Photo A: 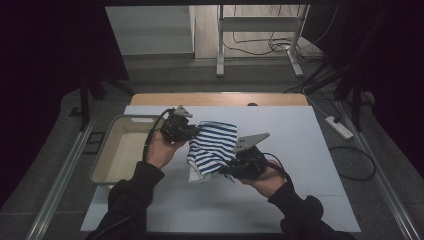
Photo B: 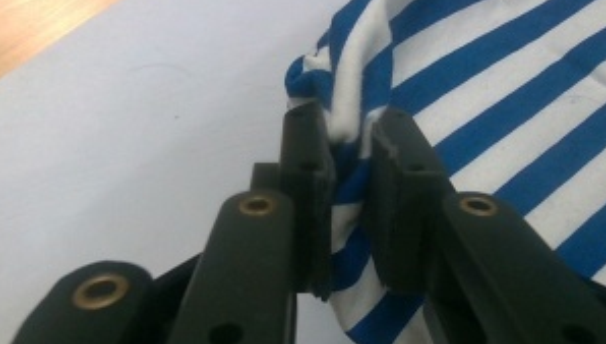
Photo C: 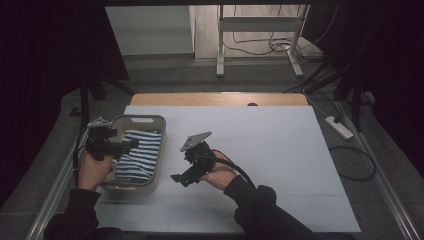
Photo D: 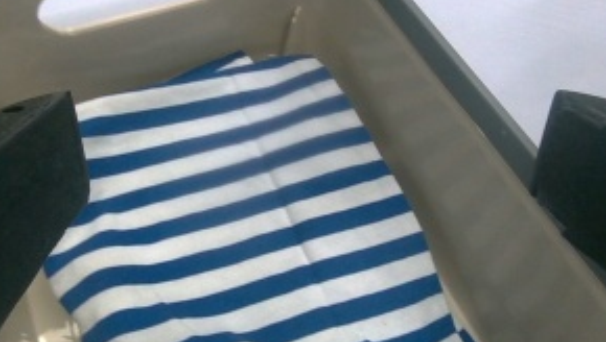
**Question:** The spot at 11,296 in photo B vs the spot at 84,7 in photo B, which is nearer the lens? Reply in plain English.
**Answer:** The closer one is the spot at 11,296 in photo B.

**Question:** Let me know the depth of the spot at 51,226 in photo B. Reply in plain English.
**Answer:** Somewhere near 23.1 centimetres.

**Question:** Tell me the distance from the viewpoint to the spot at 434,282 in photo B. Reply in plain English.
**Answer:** The spot at 434,282 in photo B sits about 8.0 centimetres away.

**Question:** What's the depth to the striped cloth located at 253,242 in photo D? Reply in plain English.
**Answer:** I'd say 19.5 centimetres.

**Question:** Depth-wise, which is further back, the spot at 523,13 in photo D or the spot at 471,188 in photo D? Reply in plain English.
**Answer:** I think the spot at 523,13 in photo D.

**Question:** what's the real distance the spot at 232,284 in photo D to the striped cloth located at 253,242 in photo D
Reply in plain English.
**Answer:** It's about 2.0 centimetres.

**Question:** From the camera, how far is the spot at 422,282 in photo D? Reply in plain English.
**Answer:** 19.9 centimetres.

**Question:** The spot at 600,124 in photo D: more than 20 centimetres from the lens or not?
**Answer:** no

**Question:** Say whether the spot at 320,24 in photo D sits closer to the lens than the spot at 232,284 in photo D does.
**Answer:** no

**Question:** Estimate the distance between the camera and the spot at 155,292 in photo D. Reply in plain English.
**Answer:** About 17.1 centimetres.

